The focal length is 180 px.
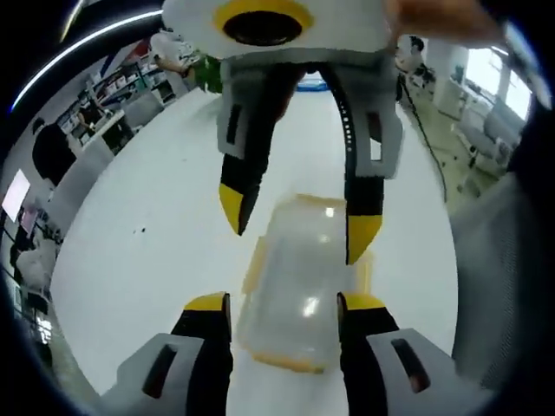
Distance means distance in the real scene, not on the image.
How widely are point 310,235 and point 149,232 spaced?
0.310 meters

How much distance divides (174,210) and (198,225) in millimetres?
78

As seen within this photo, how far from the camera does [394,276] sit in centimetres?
20.8

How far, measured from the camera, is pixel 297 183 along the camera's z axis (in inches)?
12.72

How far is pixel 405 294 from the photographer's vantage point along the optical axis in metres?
0.190

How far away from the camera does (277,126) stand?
45.3 centimetres

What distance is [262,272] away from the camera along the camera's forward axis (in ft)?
0.777

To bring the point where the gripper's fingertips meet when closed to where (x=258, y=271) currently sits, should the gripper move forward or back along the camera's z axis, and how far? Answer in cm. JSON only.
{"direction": "forward", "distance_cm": 11.4}

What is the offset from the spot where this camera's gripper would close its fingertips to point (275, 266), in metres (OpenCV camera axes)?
(-0.008, 0.030, 0.116)

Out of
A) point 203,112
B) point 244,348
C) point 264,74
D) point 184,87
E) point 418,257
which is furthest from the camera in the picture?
point 184,87

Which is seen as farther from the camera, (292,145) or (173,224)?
(292,145)

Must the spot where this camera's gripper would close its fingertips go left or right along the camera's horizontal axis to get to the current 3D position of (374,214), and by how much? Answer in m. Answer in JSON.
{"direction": "right", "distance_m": 0.055}

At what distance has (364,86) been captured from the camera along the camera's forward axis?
0.067 m

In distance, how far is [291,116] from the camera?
1.565ft

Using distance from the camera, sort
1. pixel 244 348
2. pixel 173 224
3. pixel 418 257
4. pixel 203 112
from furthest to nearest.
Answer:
pixel 203 112 > pixel 173 224 > pixel 418 257 > pixel 244 348

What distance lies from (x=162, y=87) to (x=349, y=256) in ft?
17.798

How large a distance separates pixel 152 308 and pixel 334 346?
0.277m

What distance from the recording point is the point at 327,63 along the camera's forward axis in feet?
0.216

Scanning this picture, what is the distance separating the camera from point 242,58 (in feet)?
0.233

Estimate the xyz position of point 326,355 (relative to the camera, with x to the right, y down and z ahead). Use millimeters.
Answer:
(52, 178, 162)

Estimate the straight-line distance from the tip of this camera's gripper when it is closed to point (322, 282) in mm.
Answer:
119

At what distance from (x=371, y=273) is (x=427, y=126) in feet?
8.548

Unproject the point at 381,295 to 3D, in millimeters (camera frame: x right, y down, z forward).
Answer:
(130, 116, 197)

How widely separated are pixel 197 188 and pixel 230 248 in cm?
16.3

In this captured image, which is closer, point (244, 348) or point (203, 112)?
point (244, 348)

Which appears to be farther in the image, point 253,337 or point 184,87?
point 184,87

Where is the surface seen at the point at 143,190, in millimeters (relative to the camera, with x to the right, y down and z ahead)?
(-363, -44, 376)
